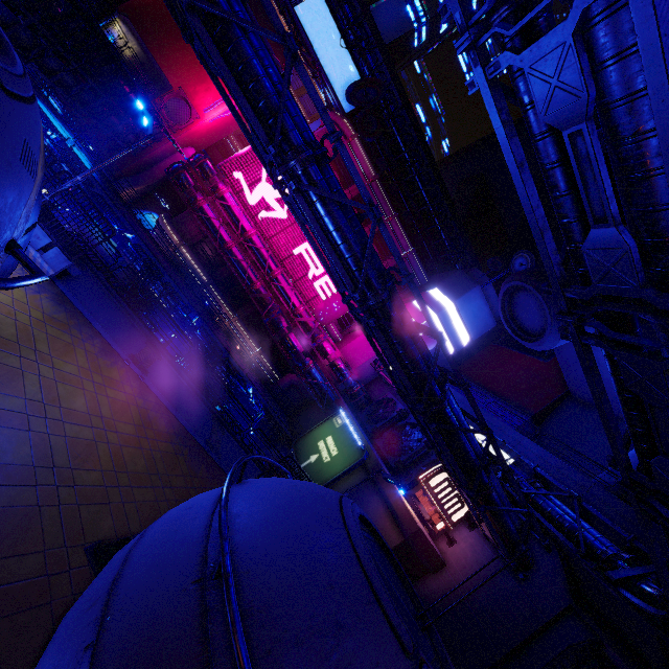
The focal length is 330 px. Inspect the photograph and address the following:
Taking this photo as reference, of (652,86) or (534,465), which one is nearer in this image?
(652,86)

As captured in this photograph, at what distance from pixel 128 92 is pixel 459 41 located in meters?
36.3

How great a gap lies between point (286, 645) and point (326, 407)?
29.7 metres

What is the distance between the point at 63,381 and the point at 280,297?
29895 mm

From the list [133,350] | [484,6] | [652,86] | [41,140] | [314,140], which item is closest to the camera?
[652,86]

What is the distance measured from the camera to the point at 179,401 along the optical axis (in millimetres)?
15180

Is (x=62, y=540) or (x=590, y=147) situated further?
(x=62, y=540)

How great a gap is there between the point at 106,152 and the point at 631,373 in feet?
174

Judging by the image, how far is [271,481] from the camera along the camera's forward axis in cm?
725

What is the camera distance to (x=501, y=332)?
48.4 metres

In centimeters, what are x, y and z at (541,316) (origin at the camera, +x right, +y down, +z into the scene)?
(1430, -126, 2305)

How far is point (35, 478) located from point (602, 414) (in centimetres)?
1216

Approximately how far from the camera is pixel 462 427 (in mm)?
14719

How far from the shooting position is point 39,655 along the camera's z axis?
17.5 ft

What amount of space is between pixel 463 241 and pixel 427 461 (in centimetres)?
3675

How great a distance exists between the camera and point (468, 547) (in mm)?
18719

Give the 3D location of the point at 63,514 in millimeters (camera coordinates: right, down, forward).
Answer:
(-5721, 3803, 7055)

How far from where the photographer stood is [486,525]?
1647 cm

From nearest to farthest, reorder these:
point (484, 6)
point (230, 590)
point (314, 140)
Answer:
point (230, 590) → point (484, 6) → point (314, 140)

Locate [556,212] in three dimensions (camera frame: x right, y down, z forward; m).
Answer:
(3.91, -2.14, 5.89)

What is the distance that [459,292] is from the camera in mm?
41000

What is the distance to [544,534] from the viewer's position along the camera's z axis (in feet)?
56.7

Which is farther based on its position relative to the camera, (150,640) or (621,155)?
(621,155)
